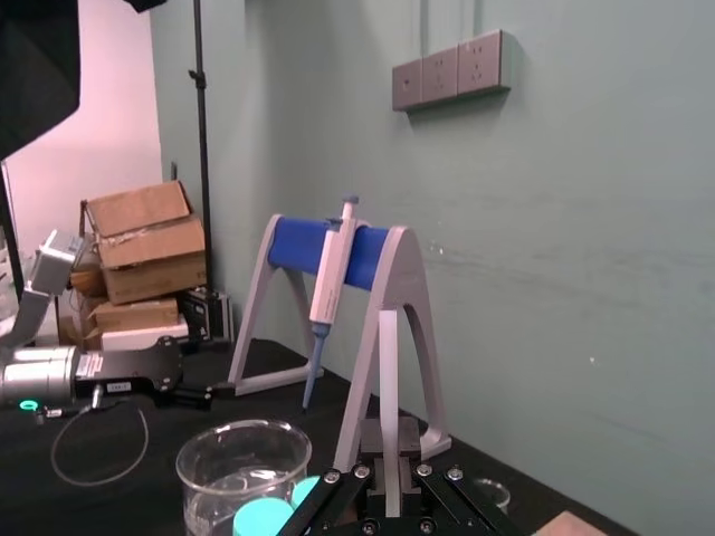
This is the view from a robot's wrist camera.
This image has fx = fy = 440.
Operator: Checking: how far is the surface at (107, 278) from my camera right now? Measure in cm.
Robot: 170.3 centimeters.
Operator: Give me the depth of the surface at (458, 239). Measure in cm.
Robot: 85.0 centimeters.
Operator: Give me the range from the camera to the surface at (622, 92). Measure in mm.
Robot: 603 millimeters.
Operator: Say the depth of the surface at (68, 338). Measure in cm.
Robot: 226.0 centimeters.
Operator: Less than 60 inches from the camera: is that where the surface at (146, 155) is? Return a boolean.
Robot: False
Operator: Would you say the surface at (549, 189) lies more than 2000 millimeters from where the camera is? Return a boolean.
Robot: False
